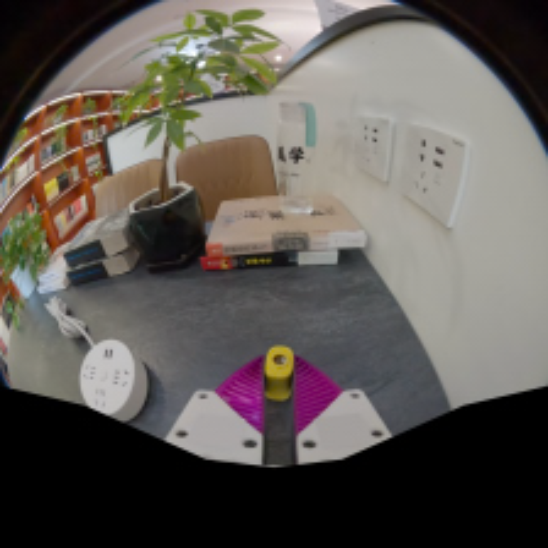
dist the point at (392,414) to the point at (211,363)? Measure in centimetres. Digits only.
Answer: 19.7
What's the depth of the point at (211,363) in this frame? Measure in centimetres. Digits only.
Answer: 21.0
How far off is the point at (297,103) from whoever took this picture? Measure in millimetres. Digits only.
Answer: 231
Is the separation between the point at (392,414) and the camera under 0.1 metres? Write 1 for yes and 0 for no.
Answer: 0
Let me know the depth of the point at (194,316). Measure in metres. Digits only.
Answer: 0.260
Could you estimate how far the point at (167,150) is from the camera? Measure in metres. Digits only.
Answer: 0.250
